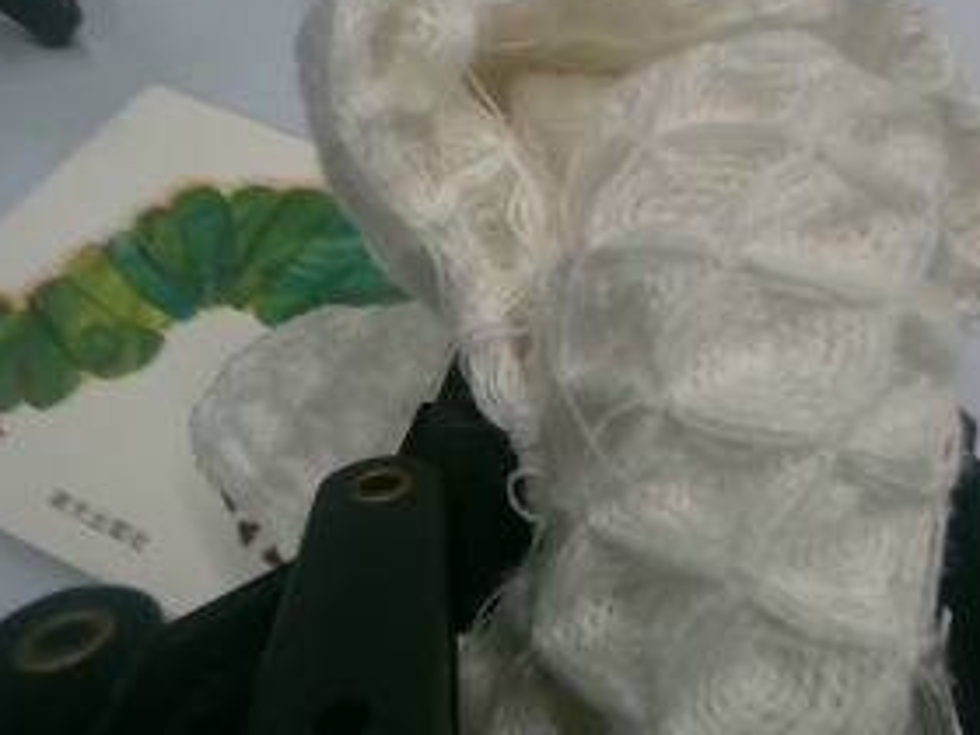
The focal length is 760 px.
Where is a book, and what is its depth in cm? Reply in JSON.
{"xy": [33, 428], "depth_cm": 17.9}
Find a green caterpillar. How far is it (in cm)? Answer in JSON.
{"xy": [257, 250], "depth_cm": 20.9}
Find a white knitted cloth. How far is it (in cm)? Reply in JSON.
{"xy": [677, 169], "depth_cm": 7.1}
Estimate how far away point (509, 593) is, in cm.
7.7
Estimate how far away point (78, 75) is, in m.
0.263
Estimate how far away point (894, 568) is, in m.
0.061
